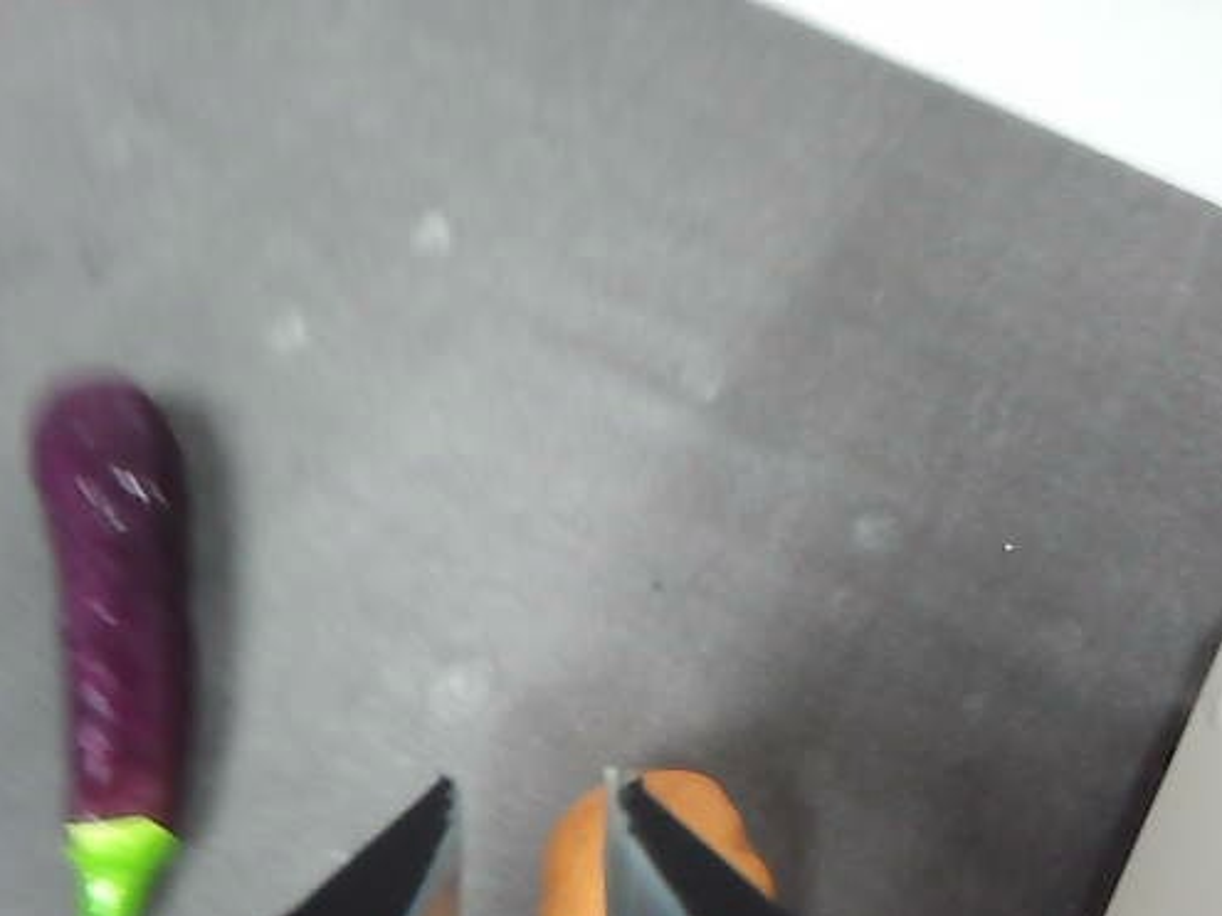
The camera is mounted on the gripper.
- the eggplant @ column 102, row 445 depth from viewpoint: 330 mm
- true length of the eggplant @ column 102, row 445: 158 mm
